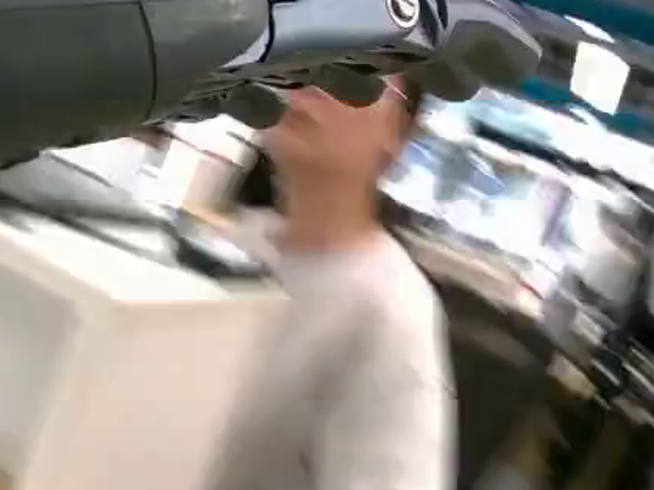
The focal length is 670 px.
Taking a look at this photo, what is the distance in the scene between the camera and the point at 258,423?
60.6 centimetres

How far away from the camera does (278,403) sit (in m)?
0.604

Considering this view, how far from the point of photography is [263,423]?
60.6cm

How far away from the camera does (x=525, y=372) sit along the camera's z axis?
32.34 inches
